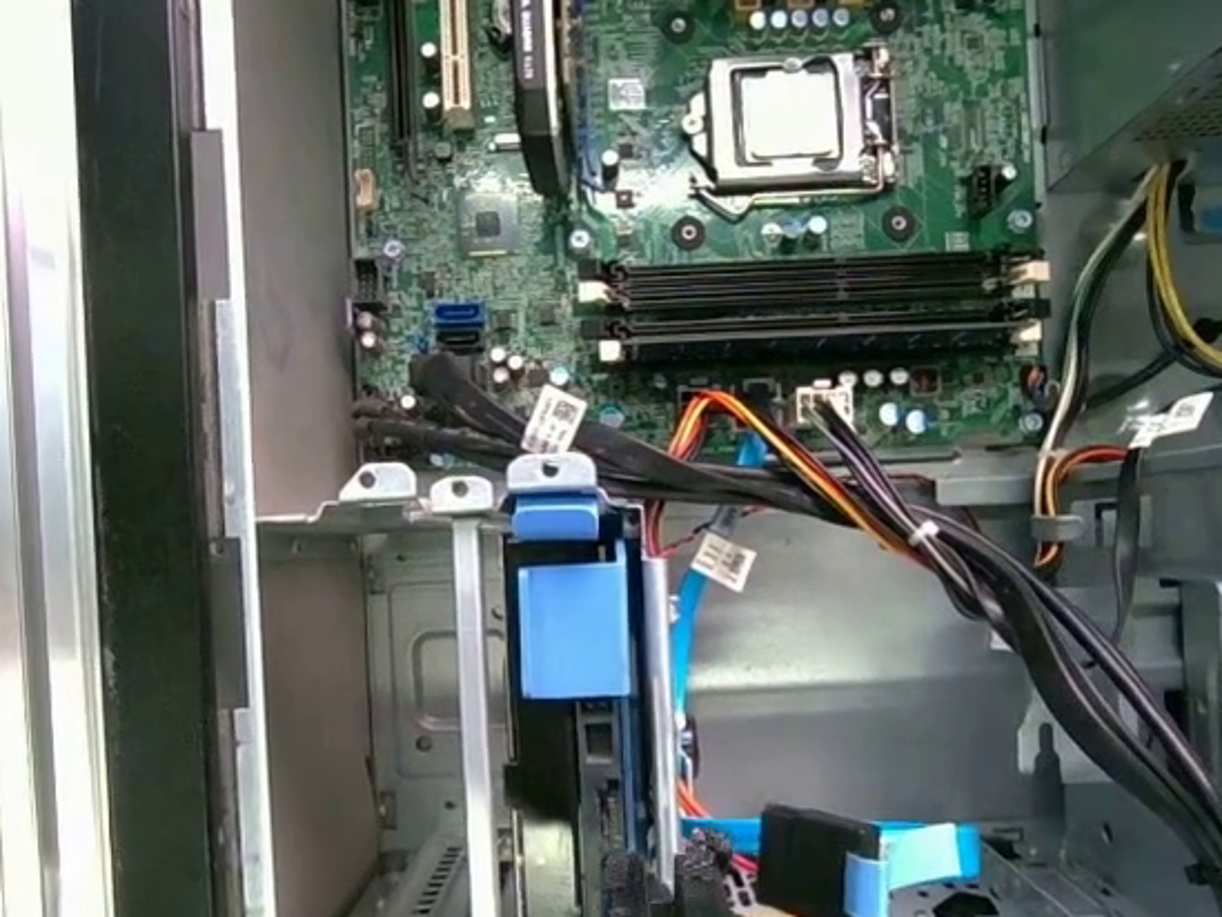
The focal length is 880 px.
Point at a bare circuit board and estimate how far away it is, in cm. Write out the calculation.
Location: (793, 212)
Endpoints: (355, 224), (1036, 224)
Span in pixels = 1036 - 355 = 681 px
Real span ≈ 24.3 cm
Depth = focal length · real span / span in pixels = 880 · 24.3 / 681 = 31.4 cm
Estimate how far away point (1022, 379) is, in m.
0.310
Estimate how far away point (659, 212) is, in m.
0.313
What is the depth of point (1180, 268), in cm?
32.2
